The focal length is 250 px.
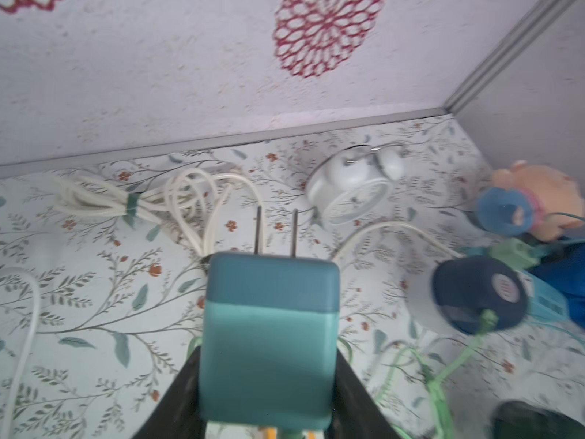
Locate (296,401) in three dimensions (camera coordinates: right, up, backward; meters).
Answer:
(0.001, -0.049, -0.071)

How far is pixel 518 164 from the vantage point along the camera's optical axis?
512 millimetres

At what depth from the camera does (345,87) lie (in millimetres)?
456

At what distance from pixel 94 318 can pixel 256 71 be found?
36.9 centimetres

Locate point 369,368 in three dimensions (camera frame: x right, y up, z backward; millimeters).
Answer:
(98, -181, -329)

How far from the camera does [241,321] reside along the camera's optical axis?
0.070 meters

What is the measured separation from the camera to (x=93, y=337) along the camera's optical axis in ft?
0.843

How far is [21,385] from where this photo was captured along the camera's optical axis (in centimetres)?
22.4

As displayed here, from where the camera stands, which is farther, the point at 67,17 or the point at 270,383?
the point at 67,17

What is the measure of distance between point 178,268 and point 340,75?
0.391m

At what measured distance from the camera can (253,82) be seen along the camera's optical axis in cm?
37.1

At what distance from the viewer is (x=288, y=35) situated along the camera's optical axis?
1.092ft

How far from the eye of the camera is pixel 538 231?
452 millimetres

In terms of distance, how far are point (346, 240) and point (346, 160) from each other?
0.139 metres

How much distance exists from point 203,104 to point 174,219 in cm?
17.8

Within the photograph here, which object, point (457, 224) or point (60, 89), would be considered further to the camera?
point (457, 224)

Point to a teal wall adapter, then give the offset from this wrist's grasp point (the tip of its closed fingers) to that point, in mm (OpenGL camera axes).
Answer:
(270, 334), offset (2, 19, 24)

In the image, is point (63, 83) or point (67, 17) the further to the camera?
point (63, 83)
